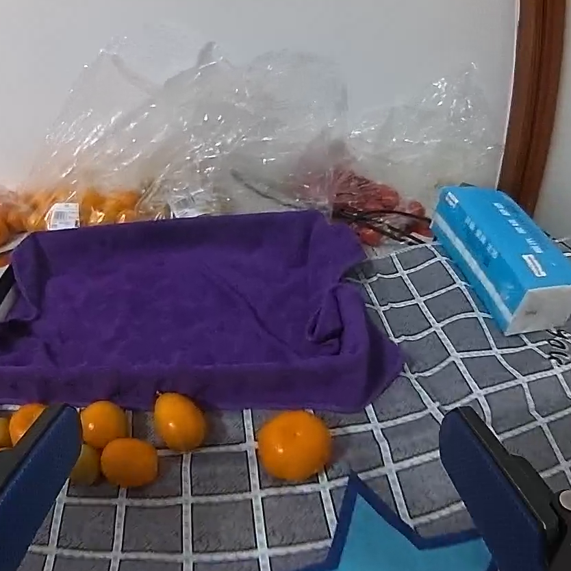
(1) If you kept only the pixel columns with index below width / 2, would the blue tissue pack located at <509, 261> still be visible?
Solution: no
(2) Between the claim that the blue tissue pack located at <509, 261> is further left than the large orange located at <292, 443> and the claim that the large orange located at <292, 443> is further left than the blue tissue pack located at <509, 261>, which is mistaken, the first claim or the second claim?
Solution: the first claim
